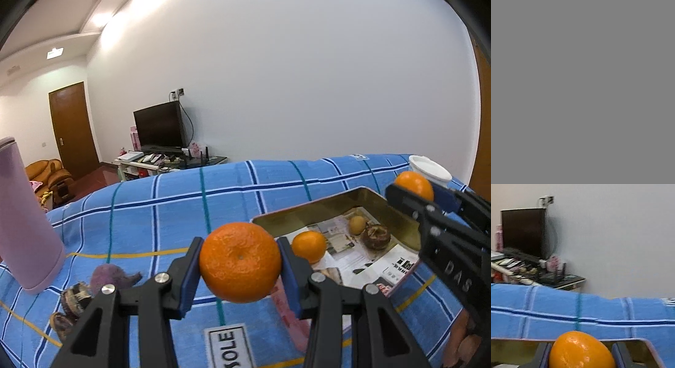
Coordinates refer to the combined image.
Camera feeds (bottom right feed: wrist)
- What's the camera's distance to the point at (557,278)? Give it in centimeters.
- It's about 150.0cm away.
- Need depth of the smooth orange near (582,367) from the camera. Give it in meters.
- The camera is 0.090m from the smooth orange near (582,367).
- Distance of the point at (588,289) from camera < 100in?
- Yes.
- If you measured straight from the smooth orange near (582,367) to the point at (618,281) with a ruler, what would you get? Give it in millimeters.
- They're about 1362mm apart.
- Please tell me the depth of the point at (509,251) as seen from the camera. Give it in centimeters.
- Close to 214.6cm.
